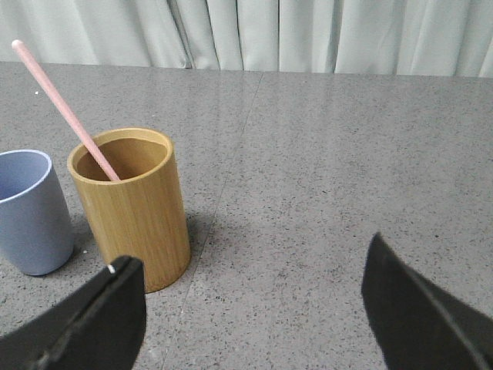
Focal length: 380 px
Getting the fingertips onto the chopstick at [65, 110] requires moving 14.5 centimetres to the left, 1.3 centimetres up and 20.2 centimetres forward.
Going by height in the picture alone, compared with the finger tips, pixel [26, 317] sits lower.
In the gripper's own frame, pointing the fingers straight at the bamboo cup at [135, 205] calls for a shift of 8.8 centimetres to the left and 5.4 centimetres down.
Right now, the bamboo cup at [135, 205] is 19.9 centimetres from the gripper tips.
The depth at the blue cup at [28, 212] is 31.8 centimetres.
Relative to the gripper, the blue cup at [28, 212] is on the left.
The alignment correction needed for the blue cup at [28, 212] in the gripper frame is 18.4 centimetres to the left and 6.9 centimetres down.
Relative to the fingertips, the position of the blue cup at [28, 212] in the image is higher.
